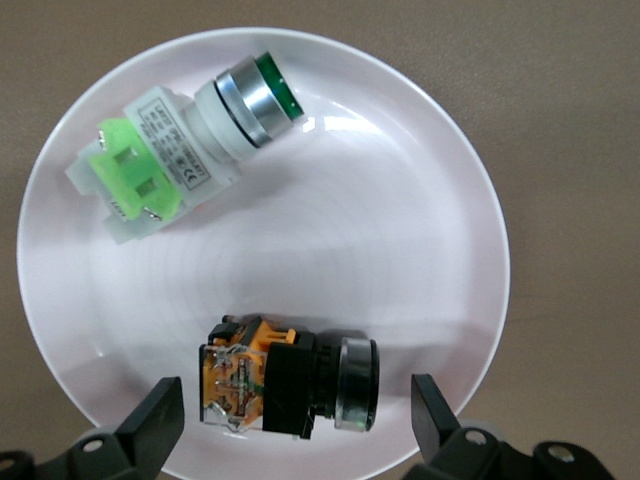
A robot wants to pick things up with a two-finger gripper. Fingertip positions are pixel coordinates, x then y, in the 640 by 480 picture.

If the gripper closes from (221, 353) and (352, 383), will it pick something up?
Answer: No

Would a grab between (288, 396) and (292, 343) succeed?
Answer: No

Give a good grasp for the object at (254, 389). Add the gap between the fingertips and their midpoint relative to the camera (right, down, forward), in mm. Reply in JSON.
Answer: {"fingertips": [[282, 437], [304, 295]], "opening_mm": 68, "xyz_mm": [-12, 54, 163]}

